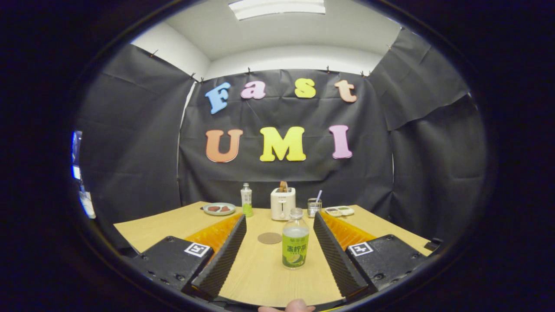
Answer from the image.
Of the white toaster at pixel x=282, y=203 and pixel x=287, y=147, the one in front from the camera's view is the white toaster at pixel x=282, y=203.
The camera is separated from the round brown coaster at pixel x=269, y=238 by 431 mm.
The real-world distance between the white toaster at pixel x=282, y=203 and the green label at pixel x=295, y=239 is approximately 400 mm.
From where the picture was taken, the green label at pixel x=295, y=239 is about 237 mm away.
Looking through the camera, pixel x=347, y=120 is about 967 mm away.
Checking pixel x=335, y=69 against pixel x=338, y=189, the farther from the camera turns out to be pixel x=335, y=69.
